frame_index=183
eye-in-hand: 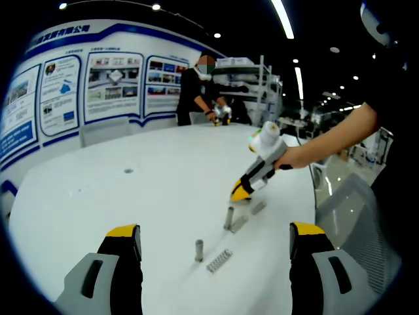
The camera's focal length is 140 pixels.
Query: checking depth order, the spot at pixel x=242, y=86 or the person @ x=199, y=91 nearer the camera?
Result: The person @ x=199, y=91 is closer to the camera.
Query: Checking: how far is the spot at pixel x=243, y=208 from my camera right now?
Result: I'd estimate 33.1 cm.
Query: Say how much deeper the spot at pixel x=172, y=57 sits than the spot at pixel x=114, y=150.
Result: By about 135.8 cm.
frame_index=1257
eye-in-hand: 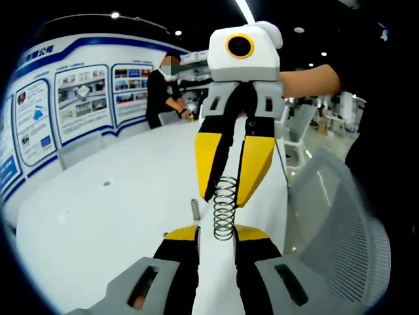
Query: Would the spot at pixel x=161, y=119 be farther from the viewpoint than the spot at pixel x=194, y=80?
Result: No
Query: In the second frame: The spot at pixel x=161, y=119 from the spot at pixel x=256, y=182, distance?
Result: 152.8 cm
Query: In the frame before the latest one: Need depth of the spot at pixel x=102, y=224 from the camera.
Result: The camera is 21.6 cm from the spot at pixel x=102, y=224.
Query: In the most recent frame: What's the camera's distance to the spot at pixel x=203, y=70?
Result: 306.0 cm, roughly.
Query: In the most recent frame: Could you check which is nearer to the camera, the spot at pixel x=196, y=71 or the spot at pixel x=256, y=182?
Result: Pretty sure it's the spot at pixel x=256, y=182.
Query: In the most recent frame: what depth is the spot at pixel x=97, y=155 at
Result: It's about 72.6 cm away.
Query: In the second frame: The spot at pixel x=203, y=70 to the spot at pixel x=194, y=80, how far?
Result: It comes to 113.6 cm.
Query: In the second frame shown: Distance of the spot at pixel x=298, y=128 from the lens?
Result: About 110.3 cm from the camera.
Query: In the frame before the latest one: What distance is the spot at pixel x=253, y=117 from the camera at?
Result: 242.5 cm, roughly.
